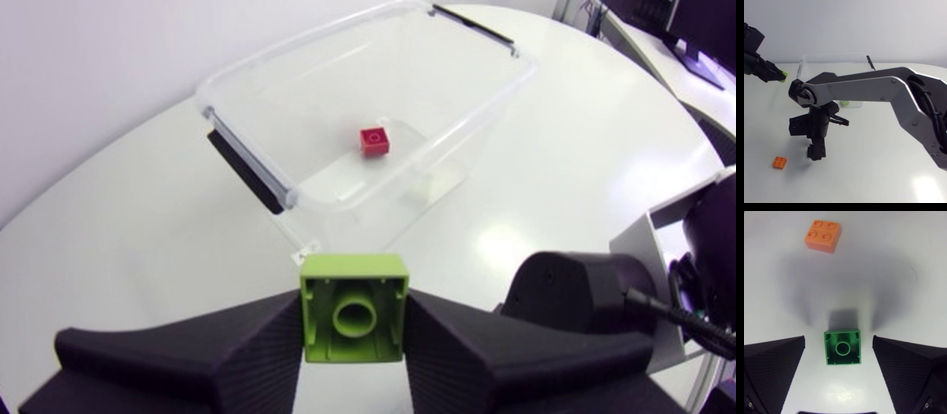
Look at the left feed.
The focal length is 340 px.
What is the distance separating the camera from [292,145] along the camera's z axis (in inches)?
14.65

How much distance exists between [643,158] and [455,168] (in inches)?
17.44

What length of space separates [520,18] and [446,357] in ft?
3.131

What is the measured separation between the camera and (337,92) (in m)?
0.374

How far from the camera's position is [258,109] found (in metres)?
0.311

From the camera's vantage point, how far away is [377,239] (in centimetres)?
33.2

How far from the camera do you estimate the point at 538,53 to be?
644mm

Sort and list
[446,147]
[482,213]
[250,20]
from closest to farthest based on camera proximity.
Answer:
[446,147] → [482,213] → [250,20]

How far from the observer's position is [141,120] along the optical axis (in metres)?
0.489

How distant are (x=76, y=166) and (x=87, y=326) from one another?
1.031 feet

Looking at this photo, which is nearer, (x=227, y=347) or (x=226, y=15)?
(x=227, y=347)

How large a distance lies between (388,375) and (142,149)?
472 mm

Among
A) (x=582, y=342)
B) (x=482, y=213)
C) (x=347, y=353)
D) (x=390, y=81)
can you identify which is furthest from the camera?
(x=390, y=81)

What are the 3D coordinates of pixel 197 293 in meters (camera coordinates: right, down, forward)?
(-0.185, 0.095, 0.332)

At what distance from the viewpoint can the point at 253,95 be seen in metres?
0.296

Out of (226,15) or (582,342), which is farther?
(226,15)

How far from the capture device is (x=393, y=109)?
1.545 feet

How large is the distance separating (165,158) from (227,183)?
0.127 m

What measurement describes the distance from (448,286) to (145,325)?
33.5 centimetres

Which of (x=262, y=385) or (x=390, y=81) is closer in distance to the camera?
(x=262, y=385)

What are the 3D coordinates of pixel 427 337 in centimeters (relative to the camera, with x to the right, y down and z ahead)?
(1.4, 3.1, 7.6)

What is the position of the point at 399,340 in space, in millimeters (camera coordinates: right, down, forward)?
(10, 41, 100)

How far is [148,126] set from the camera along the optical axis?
1.571ft
